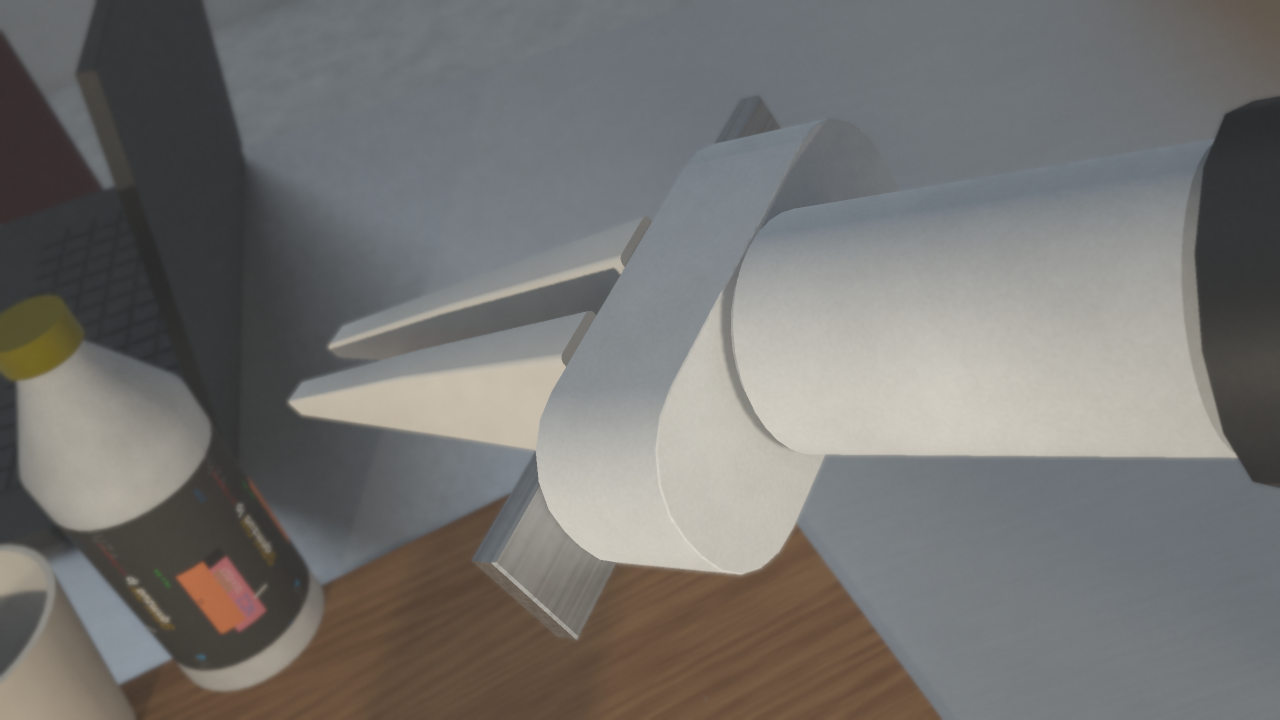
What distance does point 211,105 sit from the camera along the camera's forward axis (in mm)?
760

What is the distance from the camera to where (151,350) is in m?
0.698

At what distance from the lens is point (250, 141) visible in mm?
2593

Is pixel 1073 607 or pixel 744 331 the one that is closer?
pixel 744 331

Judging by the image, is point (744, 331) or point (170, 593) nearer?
point (744, 331)

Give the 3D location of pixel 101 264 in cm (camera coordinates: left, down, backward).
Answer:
(34.7, -6.1, -78.7)

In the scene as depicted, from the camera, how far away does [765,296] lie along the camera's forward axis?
188 mm

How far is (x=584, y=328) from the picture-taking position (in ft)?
0.719

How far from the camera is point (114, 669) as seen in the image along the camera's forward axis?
1.773ft

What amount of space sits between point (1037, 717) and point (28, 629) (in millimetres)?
399

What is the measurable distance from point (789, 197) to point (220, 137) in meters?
0.644

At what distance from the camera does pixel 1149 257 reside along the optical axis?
0.147 metres

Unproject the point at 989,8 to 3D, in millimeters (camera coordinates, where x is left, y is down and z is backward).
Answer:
(-221, -222, -774)

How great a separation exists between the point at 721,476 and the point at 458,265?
0.534 m

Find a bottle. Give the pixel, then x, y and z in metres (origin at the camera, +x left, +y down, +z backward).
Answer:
(156, 501), at (0.176, 0.051, -0.444)

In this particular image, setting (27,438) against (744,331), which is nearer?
(744,331)

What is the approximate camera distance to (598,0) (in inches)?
105.54

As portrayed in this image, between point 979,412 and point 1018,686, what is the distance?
0.294 m
